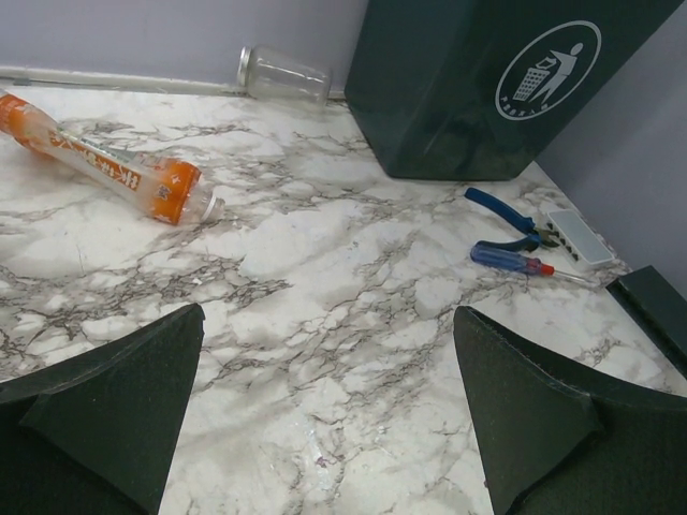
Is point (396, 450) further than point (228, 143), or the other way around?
point (228, 143)

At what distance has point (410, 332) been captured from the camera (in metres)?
0.44

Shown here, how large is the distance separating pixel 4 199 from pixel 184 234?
159 mm

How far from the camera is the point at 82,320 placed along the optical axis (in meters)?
0.34

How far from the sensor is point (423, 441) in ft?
1.22

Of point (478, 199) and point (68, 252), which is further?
point (478, 199)

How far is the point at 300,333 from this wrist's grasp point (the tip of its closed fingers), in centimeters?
25.6

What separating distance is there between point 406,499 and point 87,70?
2.005 ft

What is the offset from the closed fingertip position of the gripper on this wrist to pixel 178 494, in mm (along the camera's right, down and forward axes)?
(-110, 142, 140)

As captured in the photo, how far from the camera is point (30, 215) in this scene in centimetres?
38.2

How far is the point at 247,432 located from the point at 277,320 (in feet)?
0.35

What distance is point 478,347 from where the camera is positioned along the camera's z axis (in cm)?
12.2

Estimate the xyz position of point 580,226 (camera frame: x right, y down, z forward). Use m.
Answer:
(0.360, -0.055, 0.646)

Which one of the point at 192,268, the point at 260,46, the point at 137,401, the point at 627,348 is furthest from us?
the point at 260,46

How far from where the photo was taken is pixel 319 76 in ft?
1.95

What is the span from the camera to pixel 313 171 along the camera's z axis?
55.4cm

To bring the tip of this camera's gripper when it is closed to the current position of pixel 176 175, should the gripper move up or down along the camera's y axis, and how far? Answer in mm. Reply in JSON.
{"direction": "up", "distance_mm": 102}

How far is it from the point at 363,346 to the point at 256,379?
0.360 feet

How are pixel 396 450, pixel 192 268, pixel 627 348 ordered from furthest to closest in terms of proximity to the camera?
1. pixel 627 348
2. pixel 192 268
3. pixel 396 450

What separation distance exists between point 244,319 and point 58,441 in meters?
0.32

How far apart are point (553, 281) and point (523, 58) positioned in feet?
0.95

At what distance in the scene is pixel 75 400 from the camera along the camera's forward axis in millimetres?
79

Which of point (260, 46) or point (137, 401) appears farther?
point (260, 46)

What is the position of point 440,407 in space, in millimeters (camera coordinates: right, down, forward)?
(89, 137, 398)

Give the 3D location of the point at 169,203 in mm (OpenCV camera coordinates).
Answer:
(-172, -57, 404)

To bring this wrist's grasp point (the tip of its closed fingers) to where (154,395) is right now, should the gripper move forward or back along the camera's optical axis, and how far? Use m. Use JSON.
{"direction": "back", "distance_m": 0.038}

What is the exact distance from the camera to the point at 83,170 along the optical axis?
400mm
